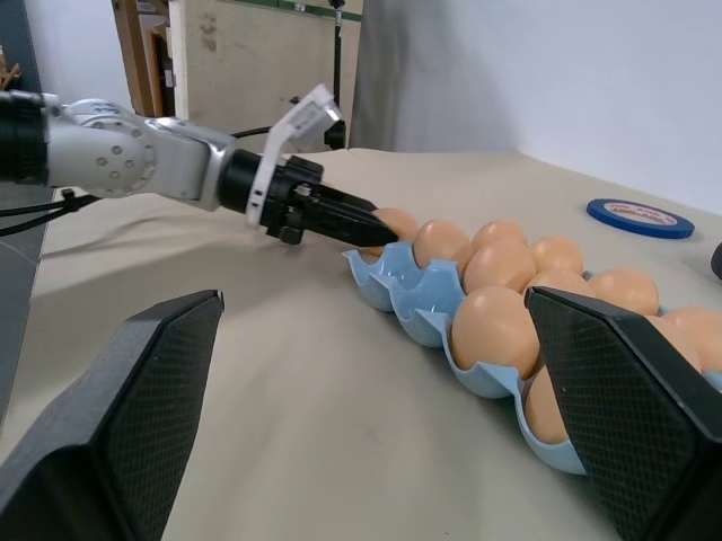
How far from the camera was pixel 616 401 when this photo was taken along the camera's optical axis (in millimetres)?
71

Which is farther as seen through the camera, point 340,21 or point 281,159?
point 340,21

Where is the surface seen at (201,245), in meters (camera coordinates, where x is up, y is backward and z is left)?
(0.018, -0.363, 0.126)

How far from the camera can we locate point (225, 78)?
1031 mm

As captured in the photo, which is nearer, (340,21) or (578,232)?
(578,232)

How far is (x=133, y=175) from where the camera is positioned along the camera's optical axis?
296 mm

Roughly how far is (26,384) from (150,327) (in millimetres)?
182

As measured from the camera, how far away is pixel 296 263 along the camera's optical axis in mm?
351

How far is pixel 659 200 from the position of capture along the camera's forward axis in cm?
70.4

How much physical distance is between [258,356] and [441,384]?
0.098 meters

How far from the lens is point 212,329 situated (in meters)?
0.094

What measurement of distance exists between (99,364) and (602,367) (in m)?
0.080

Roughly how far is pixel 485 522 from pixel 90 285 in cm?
27.0

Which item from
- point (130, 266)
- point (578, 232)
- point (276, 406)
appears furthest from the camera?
point (578, 232)

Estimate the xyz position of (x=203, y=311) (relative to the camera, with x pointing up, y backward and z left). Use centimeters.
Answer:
(-0.9, -8.9, 3.1)

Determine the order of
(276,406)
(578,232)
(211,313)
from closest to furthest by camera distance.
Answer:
1. (211,313)
2. (276,406)
3. (578,232)

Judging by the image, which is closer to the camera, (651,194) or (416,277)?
(416,277)

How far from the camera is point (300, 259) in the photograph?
0.356 metres

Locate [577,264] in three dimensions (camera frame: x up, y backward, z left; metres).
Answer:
(0.002, -0.291, -0.145)

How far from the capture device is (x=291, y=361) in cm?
23.9

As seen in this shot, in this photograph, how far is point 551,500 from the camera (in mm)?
173

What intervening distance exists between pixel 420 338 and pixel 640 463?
185 millimetres

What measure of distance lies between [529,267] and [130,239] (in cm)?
30.3
